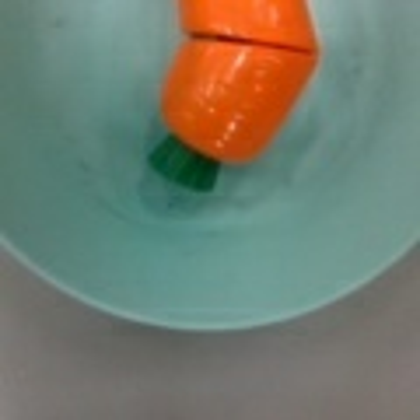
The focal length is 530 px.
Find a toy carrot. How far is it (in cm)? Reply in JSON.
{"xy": [229, 92], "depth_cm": 13.6}
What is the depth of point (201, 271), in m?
0.151
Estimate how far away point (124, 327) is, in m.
0.187
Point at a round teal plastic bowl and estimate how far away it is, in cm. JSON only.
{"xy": [334, 201], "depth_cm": 15.8}
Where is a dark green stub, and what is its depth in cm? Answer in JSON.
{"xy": [180, 166], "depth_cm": 14.7}
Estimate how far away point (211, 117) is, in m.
0.137
